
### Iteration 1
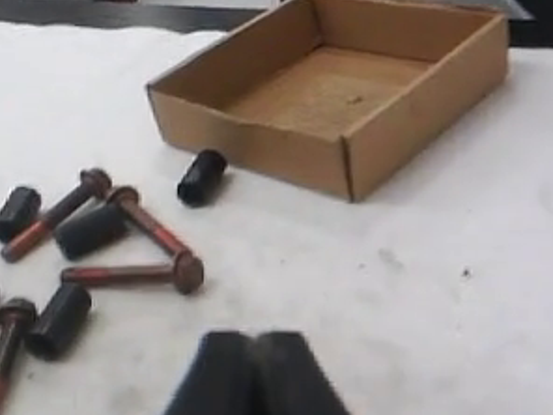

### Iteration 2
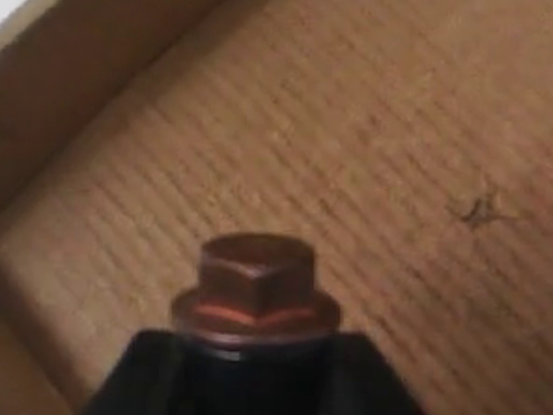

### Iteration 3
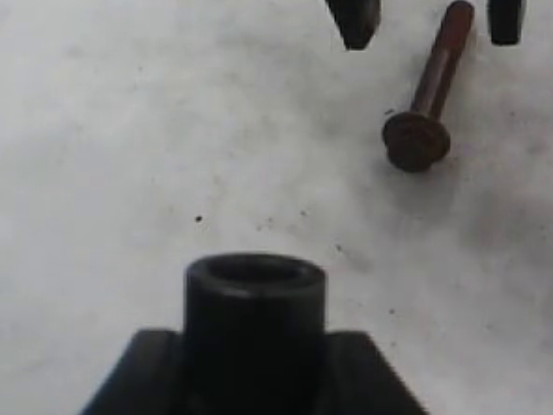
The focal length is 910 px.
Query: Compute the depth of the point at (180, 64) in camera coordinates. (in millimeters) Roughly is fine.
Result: 312 millimetres
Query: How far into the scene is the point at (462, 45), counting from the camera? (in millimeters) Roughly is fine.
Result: 304 millimetres
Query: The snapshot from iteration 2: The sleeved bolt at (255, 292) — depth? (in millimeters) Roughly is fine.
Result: 105 millimetres
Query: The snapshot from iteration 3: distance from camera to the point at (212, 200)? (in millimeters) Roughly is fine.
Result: 279 millimetres
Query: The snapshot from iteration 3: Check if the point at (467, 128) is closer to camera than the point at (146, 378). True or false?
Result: false
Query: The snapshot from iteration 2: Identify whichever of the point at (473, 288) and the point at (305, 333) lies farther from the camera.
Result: the point at (473, 288)
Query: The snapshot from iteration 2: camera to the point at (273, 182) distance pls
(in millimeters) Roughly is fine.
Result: 206 millimetres
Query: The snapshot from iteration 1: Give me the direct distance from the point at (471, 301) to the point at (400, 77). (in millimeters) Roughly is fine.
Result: 214 millimetres
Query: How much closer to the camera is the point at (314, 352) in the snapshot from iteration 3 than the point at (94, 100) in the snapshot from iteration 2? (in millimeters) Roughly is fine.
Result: 100 millimetres
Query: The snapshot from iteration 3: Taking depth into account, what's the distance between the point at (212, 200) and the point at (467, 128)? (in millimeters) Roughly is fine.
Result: 85 millimetres
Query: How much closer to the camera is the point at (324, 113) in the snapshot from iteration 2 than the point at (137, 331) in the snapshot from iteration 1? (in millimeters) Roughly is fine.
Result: 198 millimetres
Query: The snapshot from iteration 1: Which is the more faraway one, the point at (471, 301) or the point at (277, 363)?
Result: the point at (471, 301)
